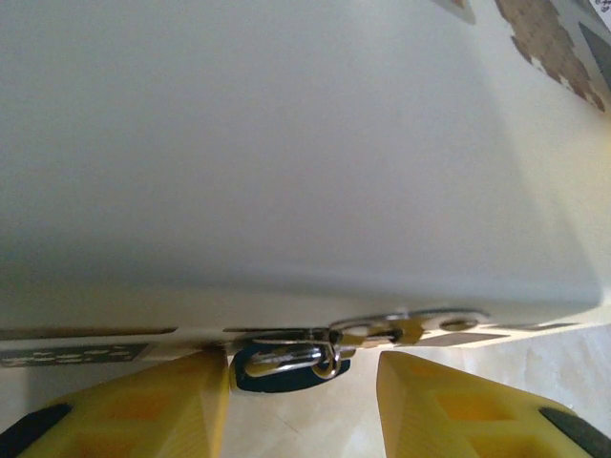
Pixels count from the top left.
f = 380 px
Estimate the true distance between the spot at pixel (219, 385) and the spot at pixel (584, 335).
216 millimetres
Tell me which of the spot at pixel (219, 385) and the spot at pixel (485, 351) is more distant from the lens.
The spot at pixel (485, 351)
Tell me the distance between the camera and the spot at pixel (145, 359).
93 millimetres
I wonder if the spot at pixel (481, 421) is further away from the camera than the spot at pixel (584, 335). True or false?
False
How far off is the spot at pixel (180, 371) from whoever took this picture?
78 millimetres
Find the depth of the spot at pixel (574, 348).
196 millimetres
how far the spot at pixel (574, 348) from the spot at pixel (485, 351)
75 millimetres
